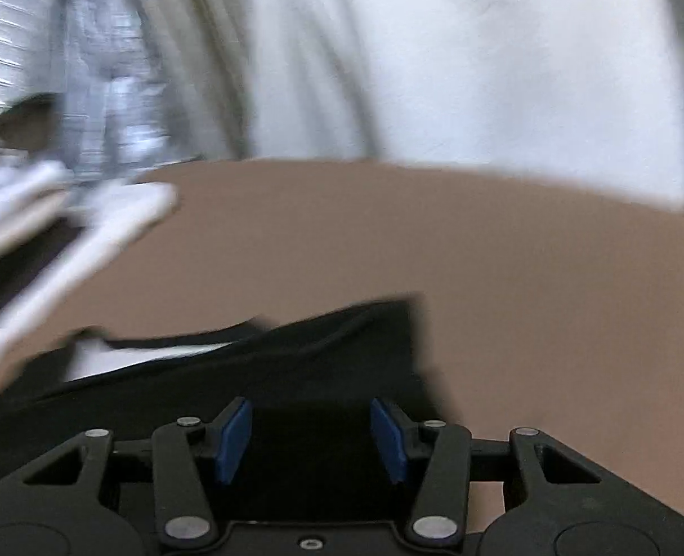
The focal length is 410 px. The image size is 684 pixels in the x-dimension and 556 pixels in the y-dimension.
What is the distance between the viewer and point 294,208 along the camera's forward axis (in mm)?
432

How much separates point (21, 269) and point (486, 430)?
52.4 centimetres

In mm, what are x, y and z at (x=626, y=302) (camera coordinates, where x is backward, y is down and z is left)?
(-232, 12, -189)

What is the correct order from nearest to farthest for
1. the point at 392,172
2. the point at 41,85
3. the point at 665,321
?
the point at 665,321 < the point at 392,172 < the point at 41,85

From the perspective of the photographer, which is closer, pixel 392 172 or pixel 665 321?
pixel 665 321

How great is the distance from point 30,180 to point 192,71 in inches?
28.87

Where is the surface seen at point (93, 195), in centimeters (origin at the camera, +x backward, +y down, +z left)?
(-55.6, -13.4, 37.6)

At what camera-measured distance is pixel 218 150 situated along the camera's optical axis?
108.6 centimetres

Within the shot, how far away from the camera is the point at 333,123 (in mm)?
710

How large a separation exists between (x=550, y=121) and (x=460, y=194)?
0.22 meters

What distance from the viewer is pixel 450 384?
215 millimetres

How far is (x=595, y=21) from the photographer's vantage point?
0.39 meters

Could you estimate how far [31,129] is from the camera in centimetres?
88.2

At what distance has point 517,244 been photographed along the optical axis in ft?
1.00

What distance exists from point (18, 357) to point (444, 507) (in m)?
0.42

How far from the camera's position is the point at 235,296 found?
32.1cm

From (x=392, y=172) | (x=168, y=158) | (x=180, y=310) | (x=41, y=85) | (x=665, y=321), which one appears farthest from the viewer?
(x=168, y=158)

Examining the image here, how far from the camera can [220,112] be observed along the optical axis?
1.04m

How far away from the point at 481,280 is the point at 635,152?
0.36m

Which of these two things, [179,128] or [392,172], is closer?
[392,172]

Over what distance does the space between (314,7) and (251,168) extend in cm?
29.6

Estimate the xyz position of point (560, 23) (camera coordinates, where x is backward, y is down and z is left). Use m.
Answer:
(-0.411, -0.327, -0.284)

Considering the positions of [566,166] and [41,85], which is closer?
[566,166]
